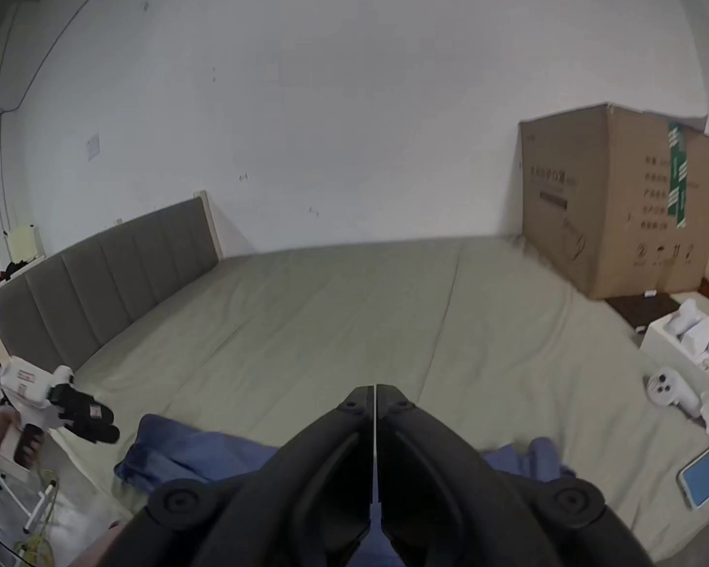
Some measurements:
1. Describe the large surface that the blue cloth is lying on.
It is a wide, flat surface covered with a pale greenish-beige sheet, like a bed.
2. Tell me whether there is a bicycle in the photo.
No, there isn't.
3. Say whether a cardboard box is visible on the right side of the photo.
Yes, a brown cardboard box is visible on the right side.
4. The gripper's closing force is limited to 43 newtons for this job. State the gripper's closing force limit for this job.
The gripper's closing force limit is 43 newtons.
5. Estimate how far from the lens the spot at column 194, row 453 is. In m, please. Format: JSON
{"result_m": 0.340}
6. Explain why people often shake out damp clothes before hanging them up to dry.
Shaking them out loosens wrinkles and helps them dry more evenly.
